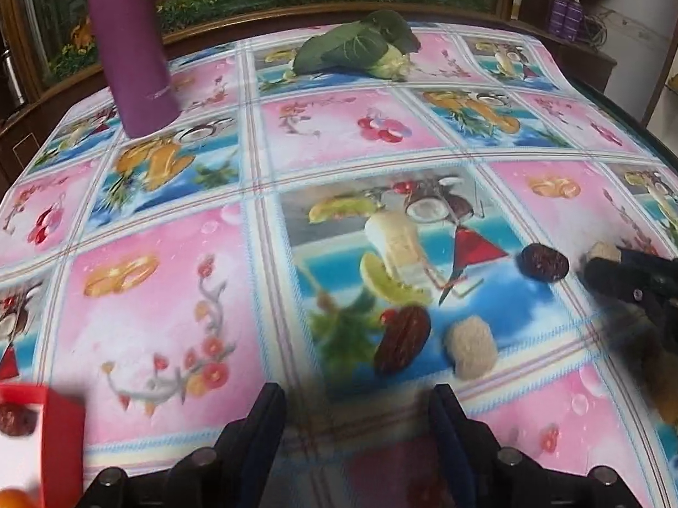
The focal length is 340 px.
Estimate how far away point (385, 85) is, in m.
0.294
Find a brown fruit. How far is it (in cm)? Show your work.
Position in the image: (408, 331)
Edge pixels: (389, 375), (418, 305)
Span in pixels = sqrt((418 - 389)**2 + (375 - 305)**2) = 76 px
True span ~ 3.0 cm
Distance = focal length * true span / span in pixels = 340 * 3.0 / 76 = 13.4 cm
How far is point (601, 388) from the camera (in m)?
0.125
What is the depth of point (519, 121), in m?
0.263
